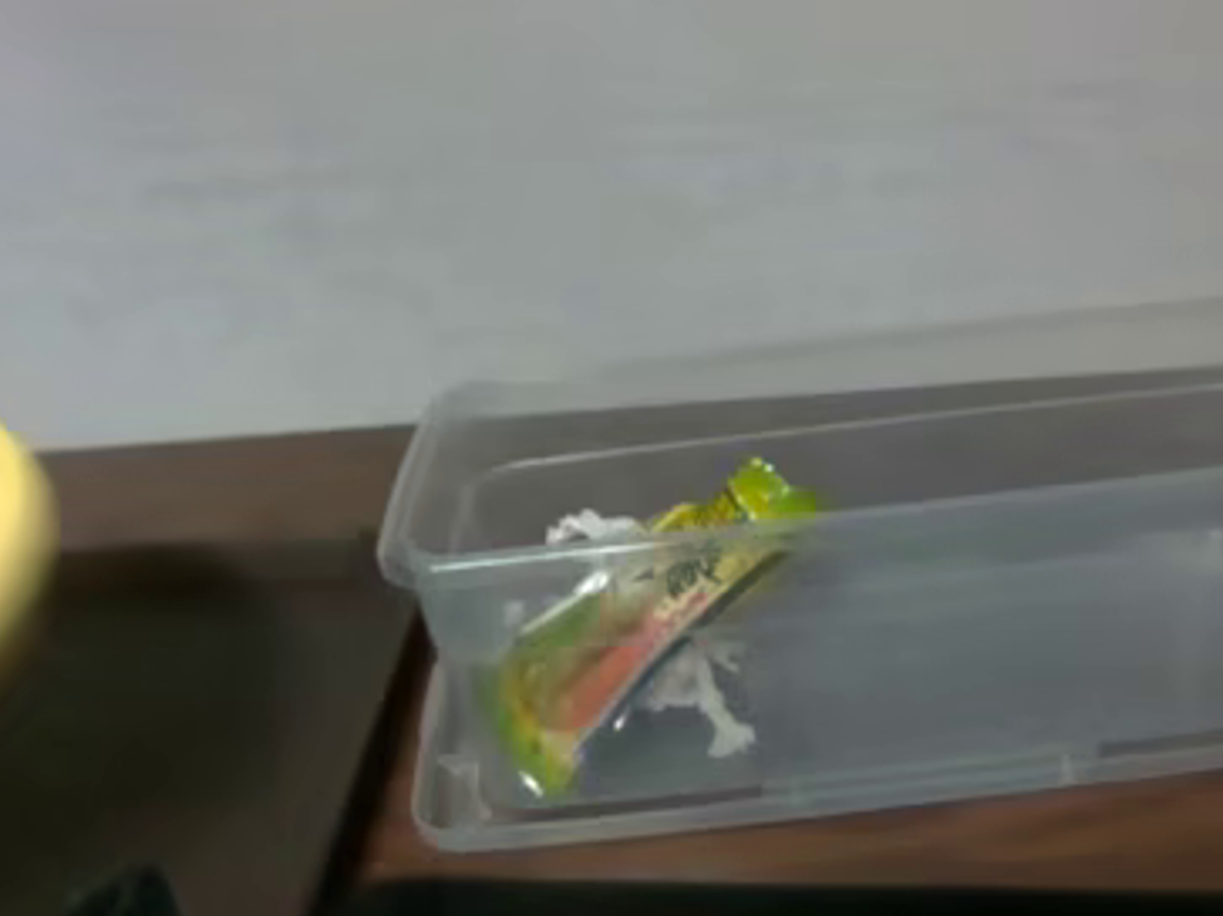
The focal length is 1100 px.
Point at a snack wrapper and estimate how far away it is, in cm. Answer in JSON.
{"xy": [591, 648], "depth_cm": 33.4}
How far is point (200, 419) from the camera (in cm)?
62.6
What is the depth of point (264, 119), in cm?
54.1
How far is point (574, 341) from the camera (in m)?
0.598
